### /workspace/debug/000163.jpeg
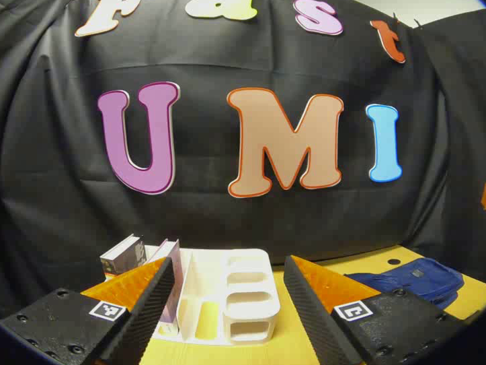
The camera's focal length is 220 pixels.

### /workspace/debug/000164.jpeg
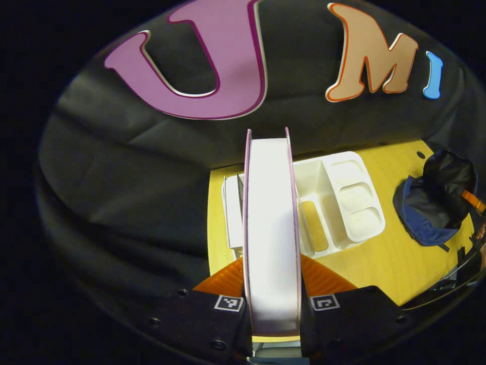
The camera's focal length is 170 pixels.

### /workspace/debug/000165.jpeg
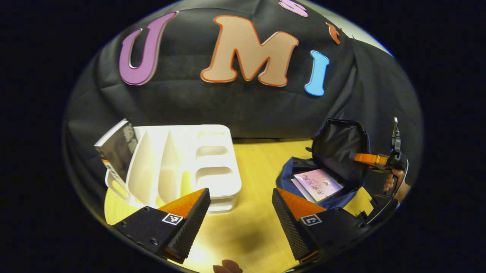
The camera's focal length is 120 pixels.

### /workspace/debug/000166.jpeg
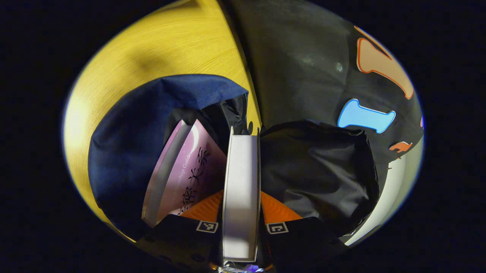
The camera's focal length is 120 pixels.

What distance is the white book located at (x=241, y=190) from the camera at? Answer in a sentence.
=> The camera sees the white book located at (x=241, y=190) at a depth of 109 millimetres.
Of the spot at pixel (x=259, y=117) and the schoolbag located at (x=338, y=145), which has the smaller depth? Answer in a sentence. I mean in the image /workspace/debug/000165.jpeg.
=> Of the spot at pixel (x=259, y=117) and the schoolbag located at (x=338, y=145), the one in front from the camera's view is the schoolbag located at (x=338, y=145).
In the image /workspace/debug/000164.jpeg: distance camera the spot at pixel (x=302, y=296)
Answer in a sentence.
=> The spot at pixel (x=302, y=296) lies at roughly 68 millimetres from the camera.
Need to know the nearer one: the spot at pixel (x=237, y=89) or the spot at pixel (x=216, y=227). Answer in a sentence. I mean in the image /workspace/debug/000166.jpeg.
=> Comparing the spot at pixel (x=237, y=89) with the spot at pixel (x=216, y=227), the nearer to the camera is the spot at pixel (x=216, y=227).
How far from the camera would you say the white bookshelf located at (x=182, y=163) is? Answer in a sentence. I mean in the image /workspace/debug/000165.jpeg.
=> The range from the camera to the white bookshelf located at (x=182, y=163) is 414 millimetres.
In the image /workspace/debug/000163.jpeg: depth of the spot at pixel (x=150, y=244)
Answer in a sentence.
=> Along the camera's viewing axis, the spot at pixel (x=150, y=244) is 610 millimetres out.
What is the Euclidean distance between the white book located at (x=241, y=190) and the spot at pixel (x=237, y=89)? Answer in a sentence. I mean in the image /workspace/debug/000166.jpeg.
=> distance from the white book located at (x=241, y=190) to the spot at pixel (x=237, y=89) is roughly 135 millimetres
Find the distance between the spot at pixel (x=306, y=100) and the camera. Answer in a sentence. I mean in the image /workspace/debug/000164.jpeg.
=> Relative to the camera, the spot at pixel (x=306, y=100) sits at a depth of 284 millimetres.
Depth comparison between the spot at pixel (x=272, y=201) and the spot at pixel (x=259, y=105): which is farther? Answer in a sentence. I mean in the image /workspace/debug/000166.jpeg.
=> Of the spot at pixel (x=272, y=201) and the spot at pixel (x=259, y=105), the one with the larger depth is the spot at pixel (x=259, y=105).
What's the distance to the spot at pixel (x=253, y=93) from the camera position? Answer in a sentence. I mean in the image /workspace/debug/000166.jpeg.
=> The image puts the spot at pixel (x=253, y=93) at a depth of 446 millimetres.
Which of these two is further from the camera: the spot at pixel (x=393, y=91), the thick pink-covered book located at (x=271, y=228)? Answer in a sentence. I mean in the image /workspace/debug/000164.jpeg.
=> Measured from the camera, the farther of the spot at pixel (x=393, y=91) and the thick pink-covered book located at (x=271, y=228) is the spot at pixel (x=393, y=91).
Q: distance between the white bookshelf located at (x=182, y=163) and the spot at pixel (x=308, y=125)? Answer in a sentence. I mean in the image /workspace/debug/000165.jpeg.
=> The direct distance between the white bookshelf located at (x=182, y=163) and the spot at pixel (x=308, y=125) works out to 699 millimetres.
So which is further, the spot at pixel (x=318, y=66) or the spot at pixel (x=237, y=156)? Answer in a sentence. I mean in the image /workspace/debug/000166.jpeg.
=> Of the spot at pixel (x=318, y=66) and the spot at pixel (x=237, y=156), the one sitting further away is the spot at pixel (x=318, y=66).
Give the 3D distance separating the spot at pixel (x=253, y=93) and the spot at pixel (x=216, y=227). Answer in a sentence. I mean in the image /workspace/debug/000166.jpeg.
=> The spot at pixel (x=253, y=93) and the spot at pixel (x=216, y=227) are 475 millimetres apart.
